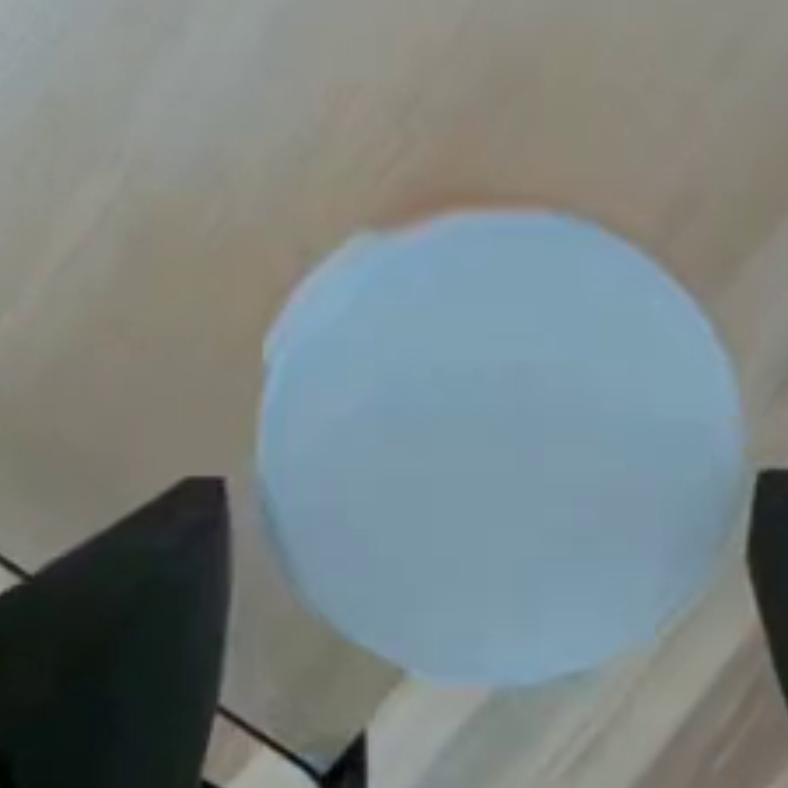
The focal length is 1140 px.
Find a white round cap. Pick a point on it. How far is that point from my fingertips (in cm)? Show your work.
Where the fingertips would meet: pixel (491, 528), depth ~ 11.0 cm
White round cap: pixel (502, 436), depth ~ 10.3 cm
Ahead = object depth - fingertip depth = 10.3 - 11.0 = -0.7 cm
Right of the fingertips ~ 0.0 cm
Down from the fingertips ~ -1.0 cm
Total distance = sqrt(ahead**2 + right**2 + down**2) = sqrt((-0.7)**2 + 0.0**2 + (-1.0)**2) = 1.2 cm
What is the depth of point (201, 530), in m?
0.09
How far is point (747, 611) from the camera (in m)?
0.33
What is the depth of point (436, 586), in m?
0.10
